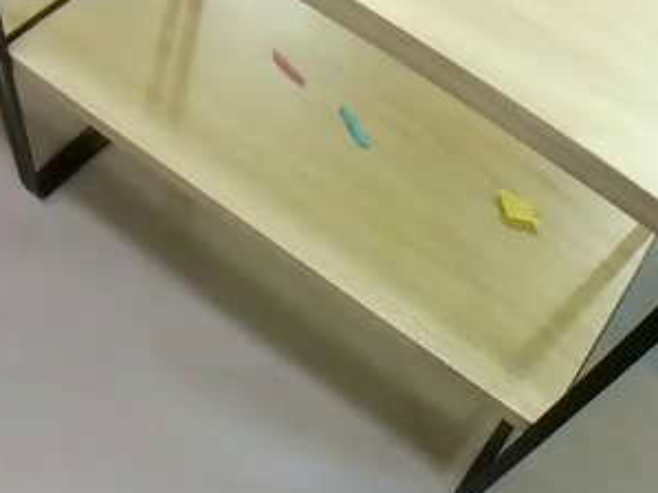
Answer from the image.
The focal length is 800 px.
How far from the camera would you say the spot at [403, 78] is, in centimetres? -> 49.7
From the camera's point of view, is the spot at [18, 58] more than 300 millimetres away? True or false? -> true
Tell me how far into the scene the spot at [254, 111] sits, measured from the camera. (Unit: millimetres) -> 469
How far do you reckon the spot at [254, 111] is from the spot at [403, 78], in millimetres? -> 99
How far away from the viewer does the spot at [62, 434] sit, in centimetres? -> 51.3
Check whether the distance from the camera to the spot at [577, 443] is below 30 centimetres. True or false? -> false
